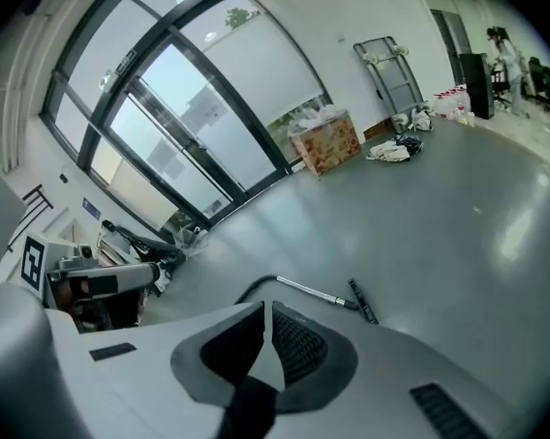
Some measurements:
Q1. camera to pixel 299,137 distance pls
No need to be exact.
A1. 53 inches from the camera.

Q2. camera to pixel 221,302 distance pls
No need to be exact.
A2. 43 inches from the camera.

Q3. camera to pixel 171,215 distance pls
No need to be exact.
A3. 86 inches from the camera.

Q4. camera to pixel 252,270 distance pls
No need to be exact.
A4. 46 inches from the camera.

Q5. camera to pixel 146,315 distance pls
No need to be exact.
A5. 67 inches from the camera.

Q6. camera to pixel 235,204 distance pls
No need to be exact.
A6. 86 inches from the camera.

